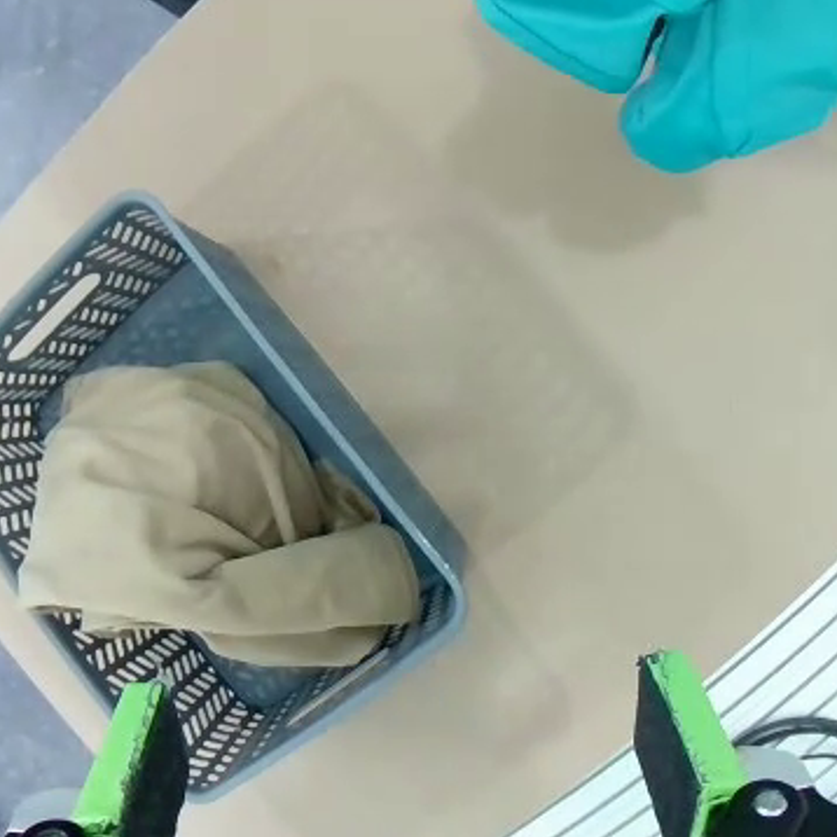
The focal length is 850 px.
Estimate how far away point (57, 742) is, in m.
1.62
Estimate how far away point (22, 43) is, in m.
1.55
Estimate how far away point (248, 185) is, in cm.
56.7
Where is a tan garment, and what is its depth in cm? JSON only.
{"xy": [188, 515], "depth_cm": 43.6}
